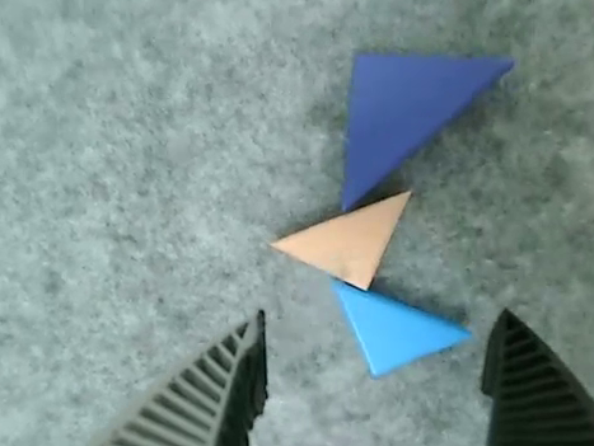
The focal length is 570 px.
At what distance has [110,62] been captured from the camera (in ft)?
0.63

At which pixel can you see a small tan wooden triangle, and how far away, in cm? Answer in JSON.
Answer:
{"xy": [351, 242], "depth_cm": 17.9}

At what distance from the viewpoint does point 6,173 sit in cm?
19.9

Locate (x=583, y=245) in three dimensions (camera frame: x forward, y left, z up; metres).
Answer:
(0.175, -0.089, -0.007)

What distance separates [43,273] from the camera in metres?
0.20

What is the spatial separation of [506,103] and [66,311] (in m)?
0.16

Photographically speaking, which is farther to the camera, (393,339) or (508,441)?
(393,339)

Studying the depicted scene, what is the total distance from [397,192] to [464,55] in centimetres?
4.6

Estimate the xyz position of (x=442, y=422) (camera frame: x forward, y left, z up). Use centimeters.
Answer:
(18.6, -4.8, -6.6)

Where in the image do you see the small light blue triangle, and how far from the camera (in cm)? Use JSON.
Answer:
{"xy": [392, 329], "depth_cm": 17.6}

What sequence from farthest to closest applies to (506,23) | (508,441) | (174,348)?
1. (174,348)
2. (506,23)
3. (508,441)

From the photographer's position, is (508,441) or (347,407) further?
(347,407)

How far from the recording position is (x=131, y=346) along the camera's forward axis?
0.650 ft

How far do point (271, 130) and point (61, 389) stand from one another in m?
0.12

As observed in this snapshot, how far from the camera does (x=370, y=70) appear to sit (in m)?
0.17

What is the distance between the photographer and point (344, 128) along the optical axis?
183mm

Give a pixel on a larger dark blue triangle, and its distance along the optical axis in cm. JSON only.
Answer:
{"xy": [400, 107], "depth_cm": 17.2}

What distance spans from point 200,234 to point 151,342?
0.04 metres

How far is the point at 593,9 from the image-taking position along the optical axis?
0.17 meters

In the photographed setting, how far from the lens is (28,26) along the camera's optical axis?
7.65 inches
